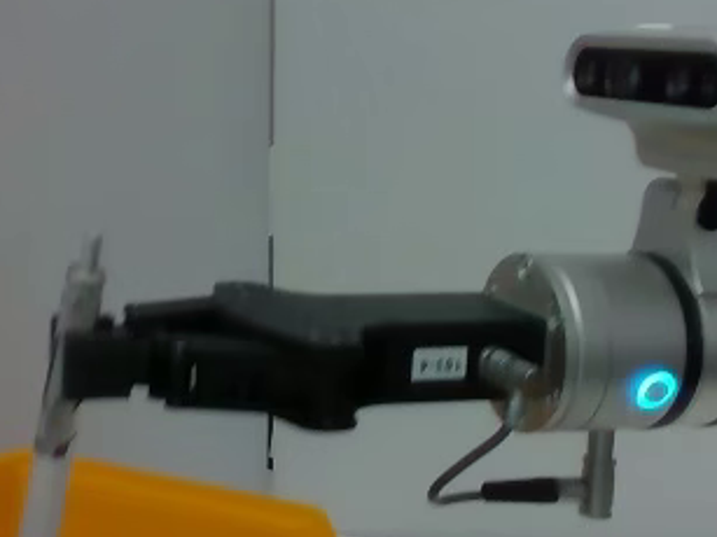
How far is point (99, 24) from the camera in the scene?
2.509 ft

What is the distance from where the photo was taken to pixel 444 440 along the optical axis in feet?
3.091

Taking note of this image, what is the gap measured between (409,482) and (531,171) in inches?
8.77

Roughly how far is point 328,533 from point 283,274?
394 millimetres

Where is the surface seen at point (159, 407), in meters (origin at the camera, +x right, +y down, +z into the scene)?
(-0.119, 0.084, 0.849)

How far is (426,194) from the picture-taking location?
0.927 metres

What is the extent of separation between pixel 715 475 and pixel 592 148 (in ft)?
0.699

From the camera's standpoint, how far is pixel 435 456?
37.22 inches

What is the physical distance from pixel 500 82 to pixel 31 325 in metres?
0.346

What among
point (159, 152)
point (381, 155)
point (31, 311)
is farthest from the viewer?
point (381, 155)

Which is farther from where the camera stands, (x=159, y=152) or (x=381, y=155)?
(x=381, y=155)

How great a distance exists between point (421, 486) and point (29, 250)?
346 mm

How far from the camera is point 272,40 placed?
0.948 m

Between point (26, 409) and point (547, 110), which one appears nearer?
point (26, 409)

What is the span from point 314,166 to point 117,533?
36.7cm

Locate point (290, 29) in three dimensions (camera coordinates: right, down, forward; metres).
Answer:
(-0.045, -0.160, 0.946)

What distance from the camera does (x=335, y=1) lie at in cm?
93.3

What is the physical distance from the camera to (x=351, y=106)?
0.938 m

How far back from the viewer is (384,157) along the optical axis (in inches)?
36.78

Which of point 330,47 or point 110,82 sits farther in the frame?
point 330,47

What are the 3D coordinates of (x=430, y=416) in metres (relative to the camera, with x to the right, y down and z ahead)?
(0.047, 0.098, 0.944)

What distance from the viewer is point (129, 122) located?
79.8cm

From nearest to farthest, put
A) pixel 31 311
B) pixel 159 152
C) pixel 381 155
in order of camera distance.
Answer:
pixel 31 311 < pixel 159 152 < pixel 381 155
